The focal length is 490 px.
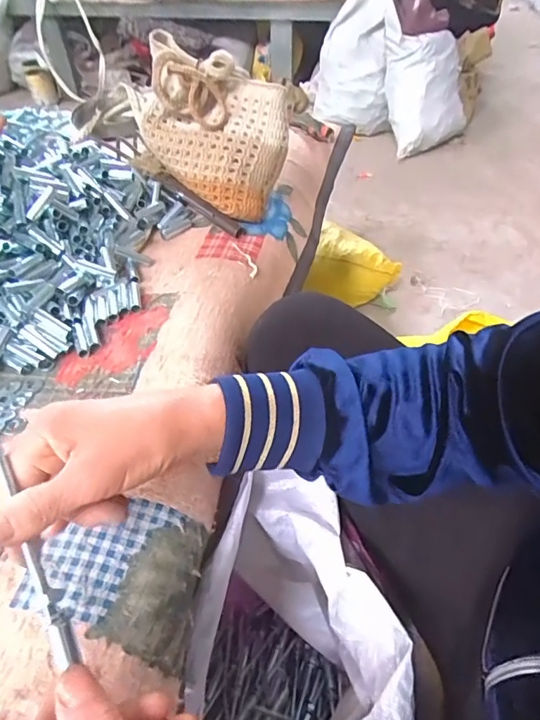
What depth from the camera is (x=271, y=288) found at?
0.598 meters

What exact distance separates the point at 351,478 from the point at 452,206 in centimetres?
153.2

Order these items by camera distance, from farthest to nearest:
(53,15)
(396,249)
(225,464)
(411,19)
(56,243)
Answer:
(53,15) > (411,19) > (396,249) > (56,243) > (225,464)

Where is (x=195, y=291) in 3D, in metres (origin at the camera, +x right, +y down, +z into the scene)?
(-0.078, -0.072, 0.514)

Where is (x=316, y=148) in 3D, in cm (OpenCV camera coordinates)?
(8.1, -36.6, 84.6)

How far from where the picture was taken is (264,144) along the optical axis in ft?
1.958

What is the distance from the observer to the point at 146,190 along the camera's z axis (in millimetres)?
652

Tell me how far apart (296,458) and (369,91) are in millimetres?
2090

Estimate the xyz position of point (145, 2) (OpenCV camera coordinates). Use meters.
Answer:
(-0.531, -1.531, 2.101)

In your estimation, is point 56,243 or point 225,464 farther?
point 56,243

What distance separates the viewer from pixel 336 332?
0.454 meters

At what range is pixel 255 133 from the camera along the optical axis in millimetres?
595

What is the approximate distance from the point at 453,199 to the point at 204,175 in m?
1.262

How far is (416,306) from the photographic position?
4.301 ft

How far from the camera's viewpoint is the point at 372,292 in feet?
4.201

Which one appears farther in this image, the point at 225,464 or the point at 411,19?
the point at 411,19

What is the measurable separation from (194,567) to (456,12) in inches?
101.63

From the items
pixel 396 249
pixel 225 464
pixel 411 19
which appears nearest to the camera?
pixel 225 464

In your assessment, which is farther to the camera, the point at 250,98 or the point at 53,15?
the point at 53,15

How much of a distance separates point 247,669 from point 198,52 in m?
2.297

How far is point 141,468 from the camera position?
0.851ft

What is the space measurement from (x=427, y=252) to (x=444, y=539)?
4.342ft

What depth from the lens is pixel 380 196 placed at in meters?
1.807
